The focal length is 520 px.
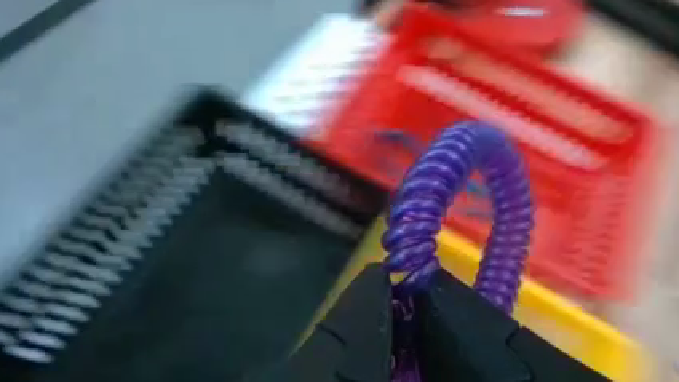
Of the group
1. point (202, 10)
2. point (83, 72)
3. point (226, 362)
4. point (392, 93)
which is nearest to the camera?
point (226, 362)

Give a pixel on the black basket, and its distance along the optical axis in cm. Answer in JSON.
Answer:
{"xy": [146, 274], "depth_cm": 24.7}

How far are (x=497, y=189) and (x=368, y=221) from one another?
0.450 ft

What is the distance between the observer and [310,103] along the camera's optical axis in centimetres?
31.1

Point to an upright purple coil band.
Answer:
(456,210)

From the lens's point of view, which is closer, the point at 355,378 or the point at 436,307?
the point at 355,378

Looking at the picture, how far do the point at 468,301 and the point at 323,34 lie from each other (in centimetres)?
28.5

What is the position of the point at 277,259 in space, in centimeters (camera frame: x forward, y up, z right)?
(26.2, -3.5, -3.1)

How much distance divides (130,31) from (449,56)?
1.516 metres

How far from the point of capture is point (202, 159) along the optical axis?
0.848ft

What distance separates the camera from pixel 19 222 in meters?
1.259

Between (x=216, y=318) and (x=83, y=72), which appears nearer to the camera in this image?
(x=216, y=318)

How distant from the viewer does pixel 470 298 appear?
86 millimetres

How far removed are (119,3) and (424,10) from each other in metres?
1.605

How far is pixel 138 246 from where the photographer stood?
24.2 centimetres

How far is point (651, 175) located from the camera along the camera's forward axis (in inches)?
9.83

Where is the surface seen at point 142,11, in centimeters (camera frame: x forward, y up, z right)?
(161.7, 55.5, -60.9)

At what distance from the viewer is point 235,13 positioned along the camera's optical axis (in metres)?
1.659

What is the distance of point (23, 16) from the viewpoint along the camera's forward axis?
1.559 meters
